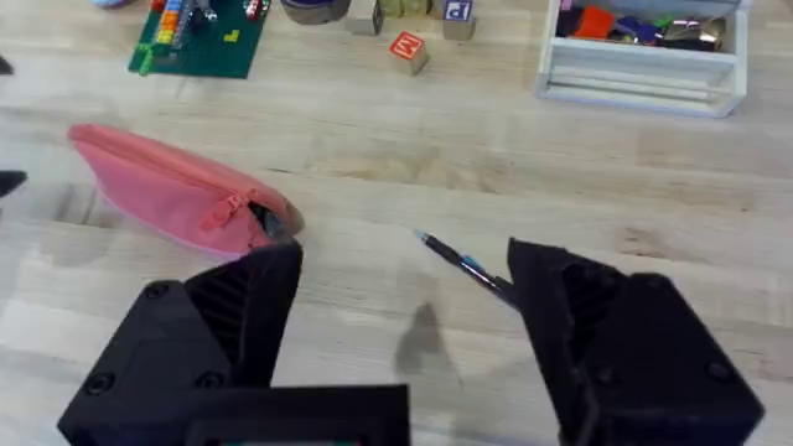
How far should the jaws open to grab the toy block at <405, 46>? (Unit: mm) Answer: Best guess: 41 mm.
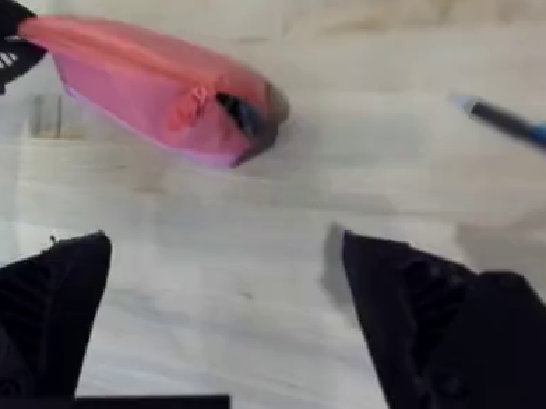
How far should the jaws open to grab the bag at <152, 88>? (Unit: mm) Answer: Best guess: 81 mm.
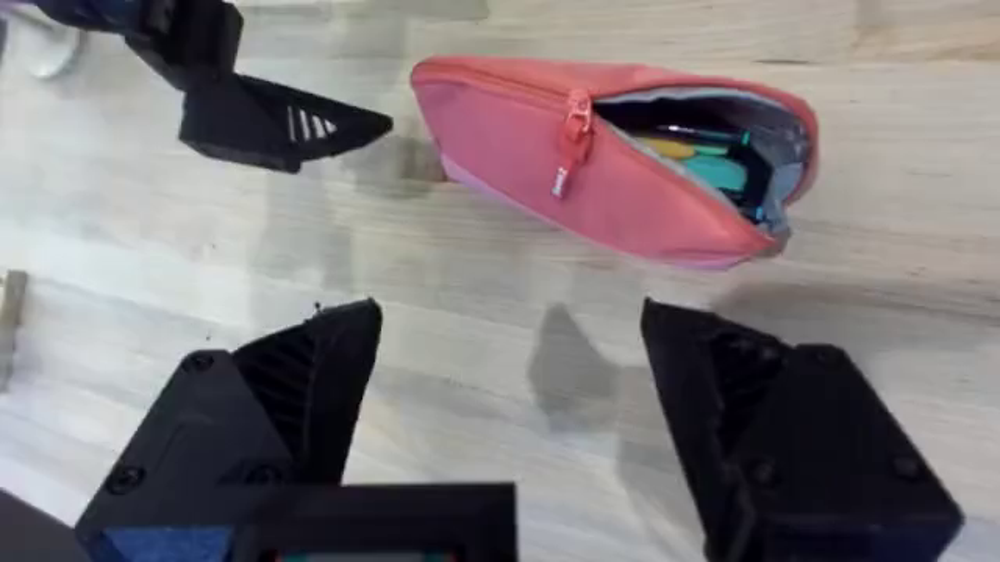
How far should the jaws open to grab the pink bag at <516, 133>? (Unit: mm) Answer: Best guess: 98 mm.
